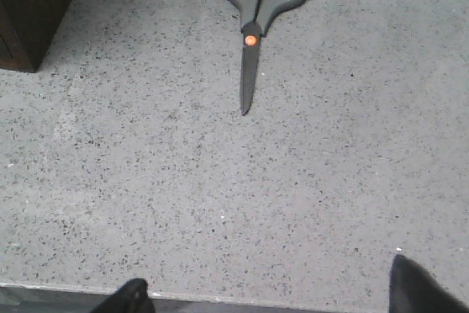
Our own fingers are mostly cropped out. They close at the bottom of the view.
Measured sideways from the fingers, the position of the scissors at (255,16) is 1.6cm left.
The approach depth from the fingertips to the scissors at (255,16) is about 33.0cm.
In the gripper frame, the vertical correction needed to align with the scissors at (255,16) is 8.8cm up.
